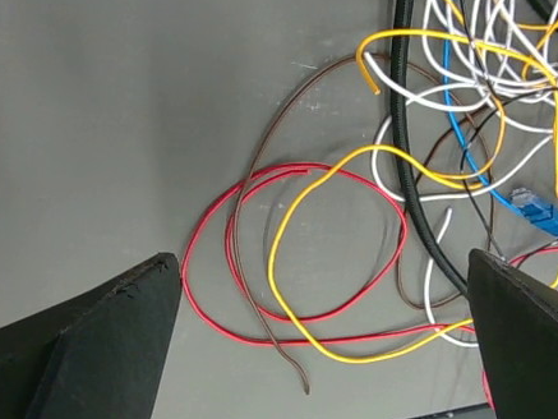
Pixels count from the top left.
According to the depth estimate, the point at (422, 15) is twenty-one centimetres from the camera.
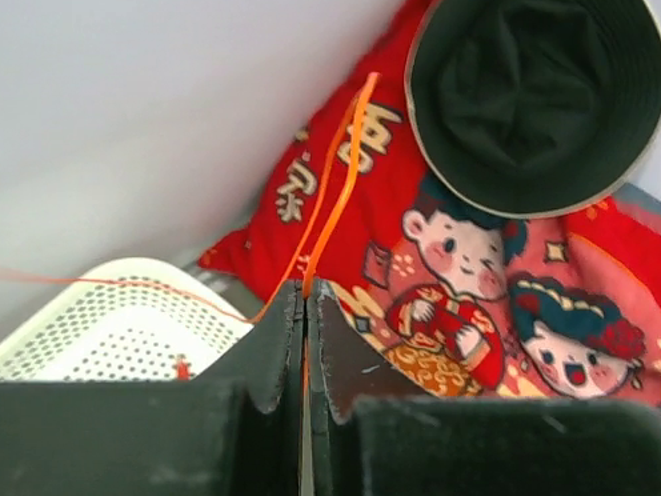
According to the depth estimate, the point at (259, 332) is ten centimetres from the camera.
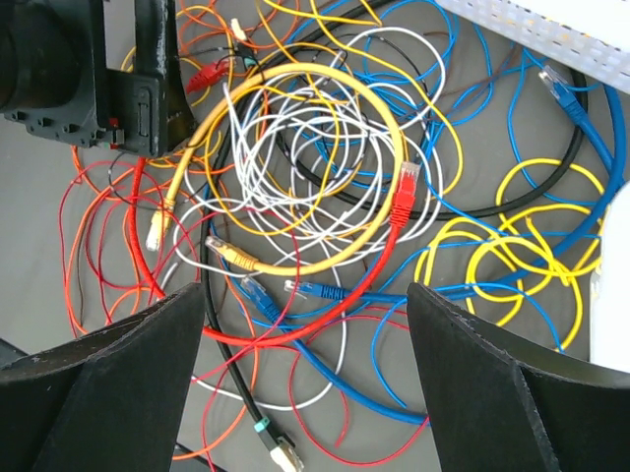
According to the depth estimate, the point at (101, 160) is thirty-four centimetres from the camera.
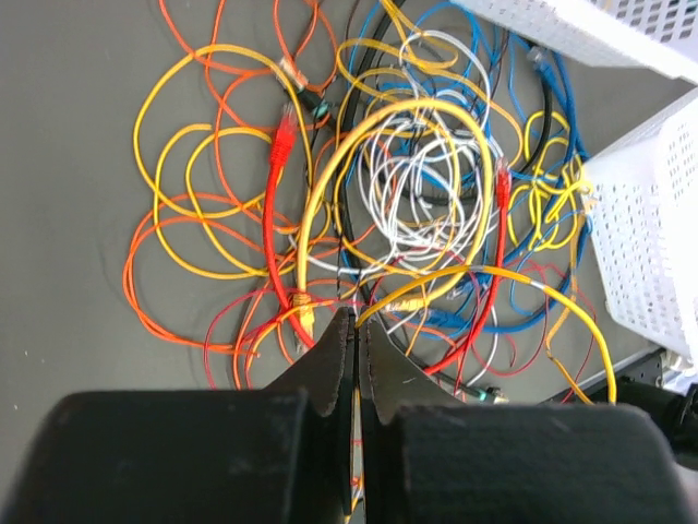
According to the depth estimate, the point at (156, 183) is twenty-five centimetres from the camera.
